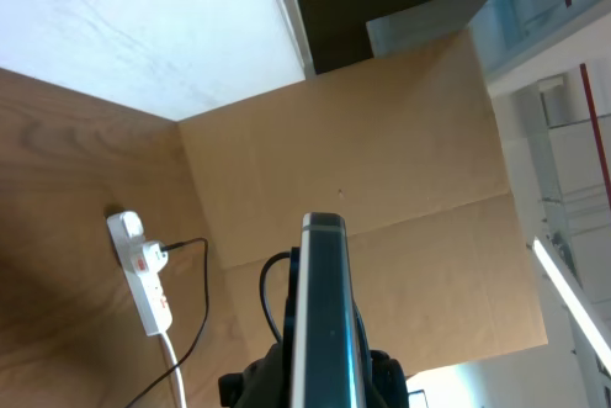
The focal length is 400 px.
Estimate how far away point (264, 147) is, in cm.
102.1
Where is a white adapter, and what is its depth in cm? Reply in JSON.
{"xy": [142, 257], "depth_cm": 61.8}
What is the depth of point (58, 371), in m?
0.460
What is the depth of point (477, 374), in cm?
336.6
